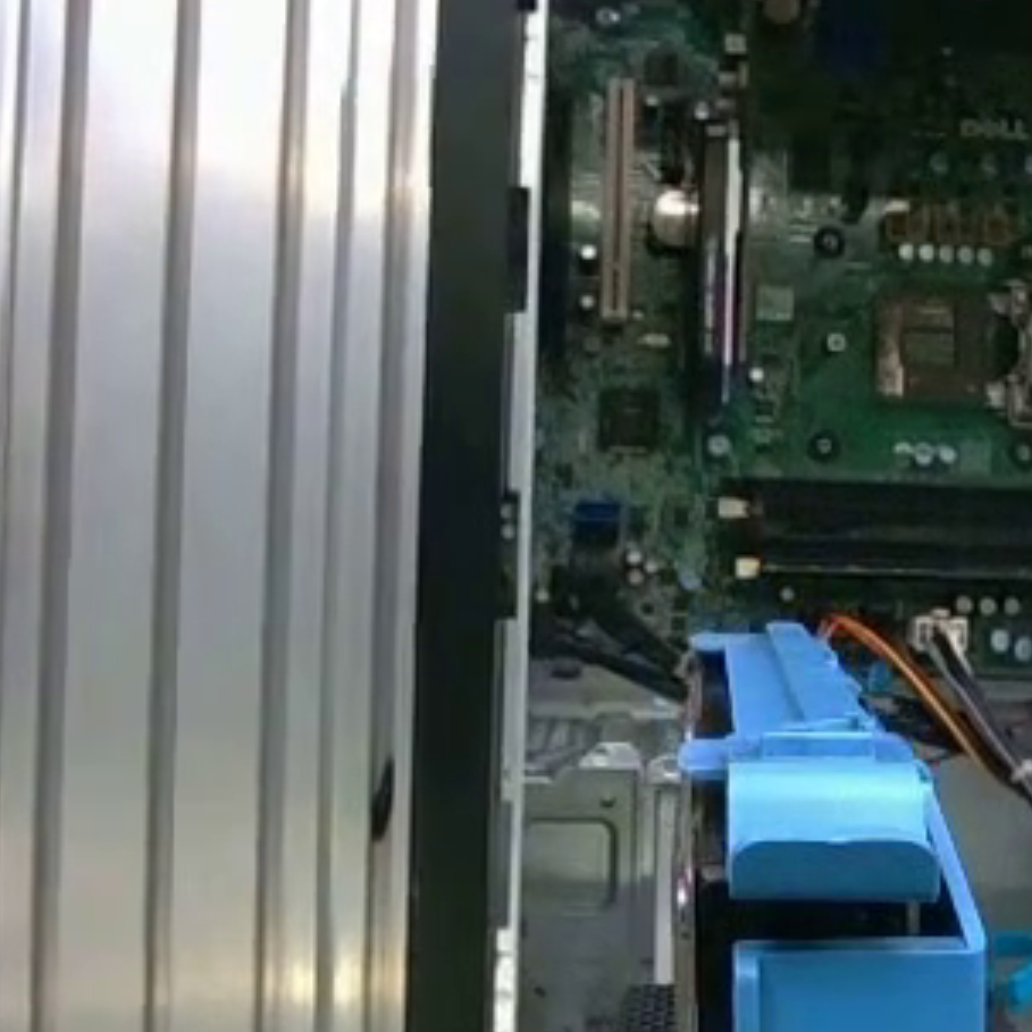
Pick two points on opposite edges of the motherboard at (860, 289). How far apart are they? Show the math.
Real span: about 20.5 cm
Edge pixels: (828, 609), (883, 60)
Span in the image = sqrt((883 - 828)^2 + (609 - 60)^2) = 552 px
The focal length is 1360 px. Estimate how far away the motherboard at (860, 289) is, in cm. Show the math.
Distance from the camera = focal length * real span / span in the image = 1360 * 20.5 / 552 = 50.5 cm
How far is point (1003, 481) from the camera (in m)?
0.501
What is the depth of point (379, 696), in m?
0.502
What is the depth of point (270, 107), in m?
0.501
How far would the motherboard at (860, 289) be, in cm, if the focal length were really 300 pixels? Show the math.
Distance from the camera = focal length * real span / span in the image = 300 * 20.5 / 552 = 11.1 cm
